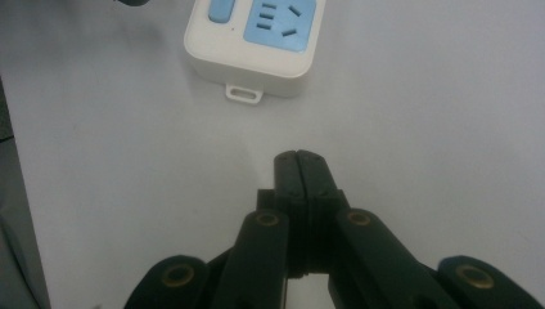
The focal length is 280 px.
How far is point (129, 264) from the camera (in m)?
0.16
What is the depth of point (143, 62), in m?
0.18
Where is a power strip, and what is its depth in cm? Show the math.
Location: (251, 40)
Opposite edges: (188, 52), (314, 52)
Size in the image = 314 - 188 = 126 px
True size ≈ 6.7 cm
Distance = focal length · true size / size in the image = 280 · 6.7 / 126 = 14.9 cm
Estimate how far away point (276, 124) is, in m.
0.17
